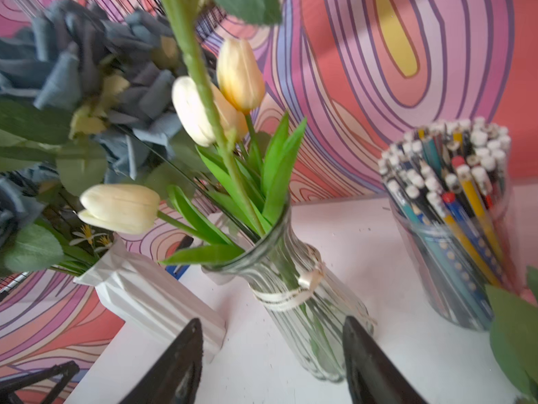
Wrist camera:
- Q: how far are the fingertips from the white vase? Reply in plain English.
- Around 31.5 centimetres to the white vase.
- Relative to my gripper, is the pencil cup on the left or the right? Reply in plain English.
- Right, as far as I can tell.
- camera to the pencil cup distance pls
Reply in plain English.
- Looks like 19.0 centimetres.
